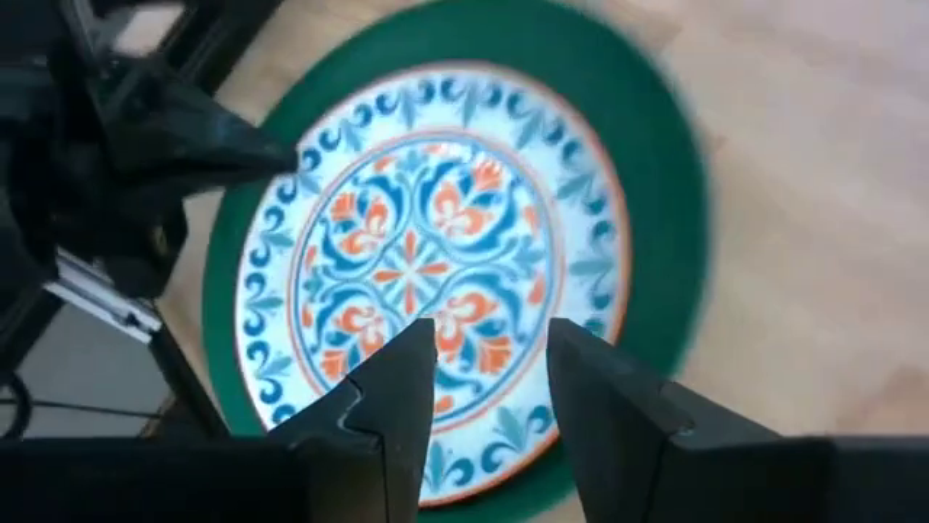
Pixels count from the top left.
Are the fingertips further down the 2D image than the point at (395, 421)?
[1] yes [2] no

[2]

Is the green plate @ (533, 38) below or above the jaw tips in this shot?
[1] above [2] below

[1]

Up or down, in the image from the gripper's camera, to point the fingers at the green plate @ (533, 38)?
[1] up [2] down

[1]

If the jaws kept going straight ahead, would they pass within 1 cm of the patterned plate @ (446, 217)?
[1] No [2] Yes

[1]

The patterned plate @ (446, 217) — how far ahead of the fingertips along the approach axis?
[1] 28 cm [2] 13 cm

[2]

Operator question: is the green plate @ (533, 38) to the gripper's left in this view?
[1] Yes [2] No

[2]

